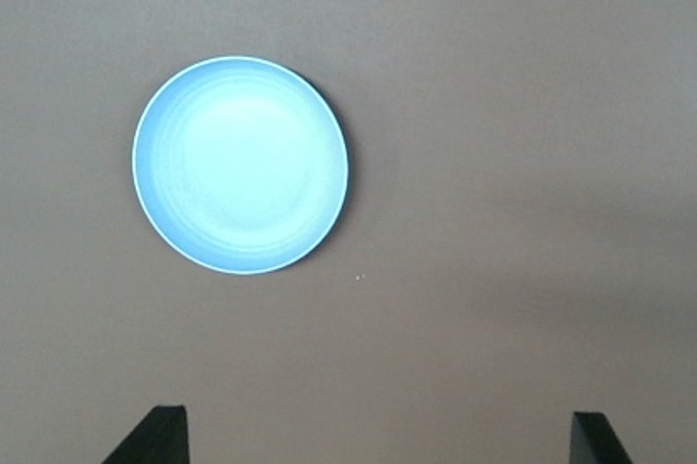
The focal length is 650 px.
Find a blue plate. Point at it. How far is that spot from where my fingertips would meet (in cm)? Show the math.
Where the fingertips would meet: at (380, 450), depth ≈ 16.4 cm
Blue plate: at (238, 146), depth ≈ 60.6 cm
Ahead = object depth - fingertip depth = 60.6 - 16.4 = 44.2 cm
Right of the fingertips ≈ -15.9 cm
Down from the fingertips ≈ -11.7 cm
Straight-line distance = sqrt(ahead^2 + right^2 + down^2) = sqrt(44.2^2 + (-15.9)^2 + (-11.7)^2) = 48.4 cm
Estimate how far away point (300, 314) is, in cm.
63.6
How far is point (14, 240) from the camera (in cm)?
63.4
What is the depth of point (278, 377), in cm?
64.7
